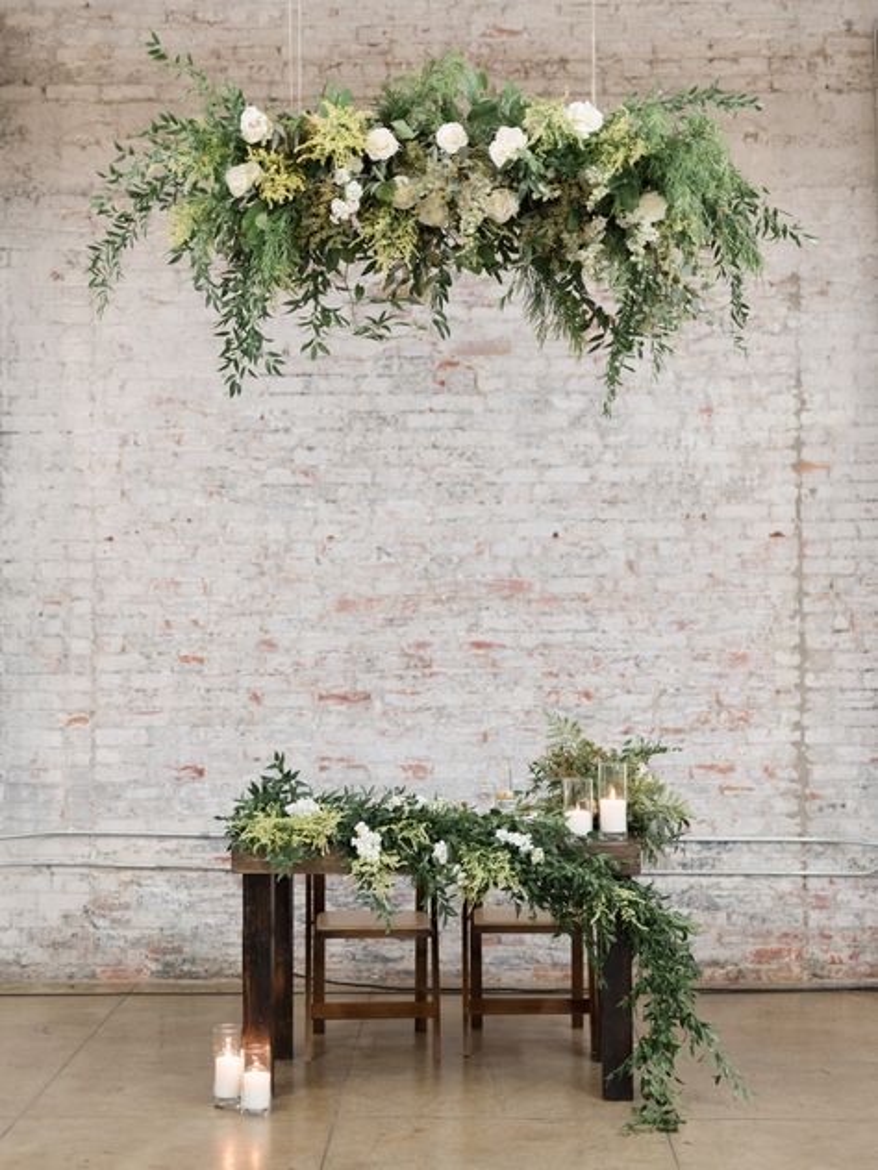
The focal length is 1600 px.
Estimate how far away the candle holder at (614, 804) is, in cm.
517.2
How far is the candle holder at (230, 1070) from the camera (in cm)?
485.2
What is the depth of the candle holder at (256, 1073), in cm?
474.6
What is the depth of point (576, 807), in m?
5.188
